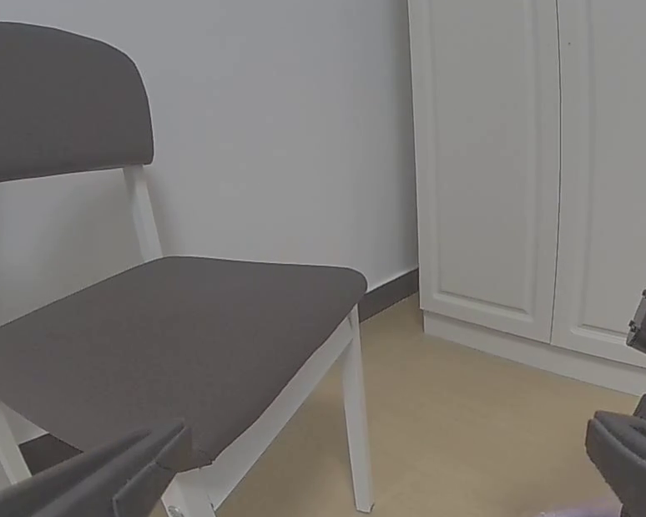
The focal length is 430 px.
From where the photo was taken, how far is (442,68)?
0.975 metres

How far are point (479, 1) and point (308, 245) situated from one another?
76.3cm

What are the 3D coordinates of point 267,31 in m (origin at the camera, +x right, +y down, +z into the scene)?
(-0.147, -0.549, 0.973)

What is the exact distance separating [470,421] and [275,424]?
0.630 meters

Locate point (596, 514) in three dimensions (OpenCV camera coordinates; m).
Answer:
(0.271, 0.274, 0.359)

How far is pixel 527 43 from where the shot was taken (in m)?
0.797

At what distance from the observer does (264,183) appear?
1.056m

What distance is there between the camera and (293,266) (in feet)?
1.987

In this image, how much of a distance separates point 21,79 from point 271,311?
43.3 centimetres

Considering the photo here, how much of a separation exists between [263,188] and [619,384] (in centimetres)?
98.1

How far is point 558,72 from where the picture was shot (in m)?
0.768

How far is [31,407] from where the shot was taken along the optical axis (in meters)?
0.328

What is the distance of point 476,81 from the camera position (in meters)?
0.918

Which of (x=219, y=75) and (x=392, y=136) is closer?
(x=219, y=75)

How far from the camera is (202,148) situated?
93.2 cm

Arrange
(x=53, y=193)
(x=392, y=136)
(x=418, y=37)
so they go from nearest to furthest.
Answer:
(x=53, y=193)
(x=418, y=37)
(x=392, y=136)

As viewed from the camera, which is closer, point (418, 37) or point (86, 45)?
point (86, 45)

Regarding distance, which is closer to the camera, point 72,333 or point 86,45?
point 72,333

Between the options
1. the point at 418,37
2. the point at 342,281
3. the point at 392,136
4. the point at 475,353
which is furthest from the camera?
the point at 392,136

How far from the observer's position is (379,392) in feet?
3.378

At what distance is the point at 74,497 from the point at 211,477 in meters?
0.285

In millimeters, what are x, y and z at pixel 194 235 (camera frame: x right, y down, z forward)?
(-288, -49, 961)

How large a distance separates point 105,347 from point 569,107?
2.968 ft
